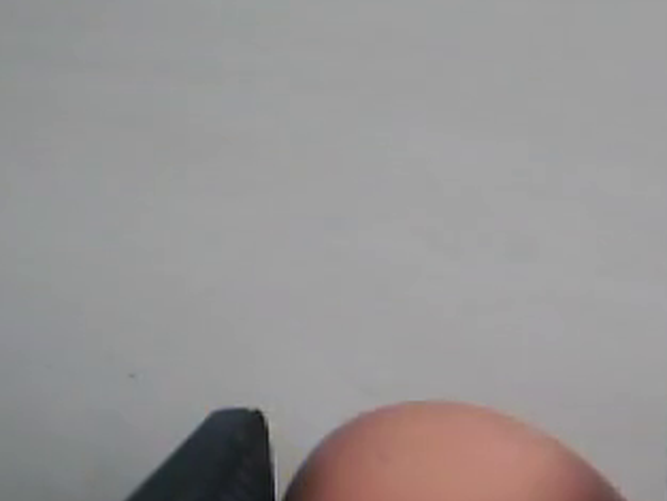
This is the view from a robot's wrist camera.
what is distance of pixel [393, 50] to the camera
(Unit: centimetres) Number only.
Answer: 39.2
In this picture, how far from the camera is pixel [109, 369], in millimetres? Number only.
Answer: 360
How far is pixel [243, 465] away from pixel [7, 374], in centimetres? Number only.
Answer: 29.1
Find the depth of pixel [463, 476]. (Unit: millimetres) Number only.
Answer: 111
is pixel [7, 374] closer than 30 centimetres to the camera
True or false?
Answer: False
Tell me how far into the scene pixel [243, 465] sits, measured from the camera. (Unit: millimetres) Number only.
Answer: 107
